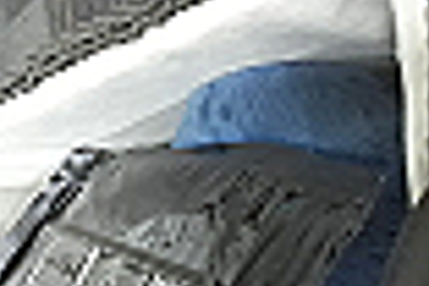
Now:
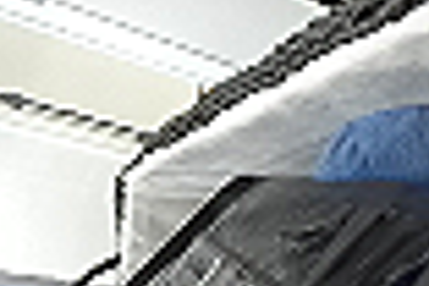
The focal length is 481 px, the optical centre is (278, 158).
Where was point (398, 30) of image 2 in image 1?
out of view
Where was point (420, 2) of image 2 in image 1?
out of view
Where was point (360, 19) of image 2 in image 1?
out of view
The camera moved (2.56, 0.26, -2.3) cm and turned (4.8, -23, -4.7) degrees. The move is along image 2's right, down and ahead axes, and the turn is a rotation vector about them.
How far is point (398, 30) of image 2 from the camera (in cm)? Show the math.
Match in image 1: out of view, so can't triangulate
Depth ≈ 15.9 cm
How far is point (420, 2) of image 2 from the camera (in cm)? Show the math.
Match in image 1: out of view, so can't triangulate
Depth ≈ 14.9 cm
